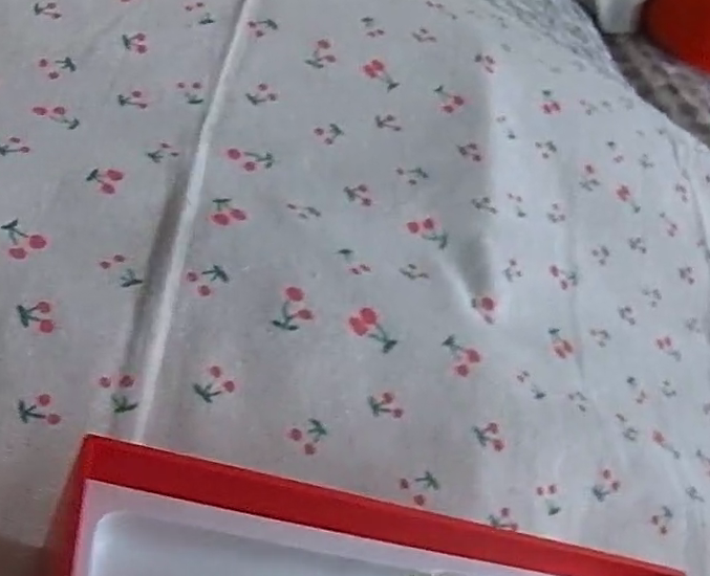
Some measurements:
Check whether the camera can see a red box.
Yes.
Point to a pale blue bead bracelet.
I'd need a view that shows the pale blue bead bracelet, and this one doesn't.
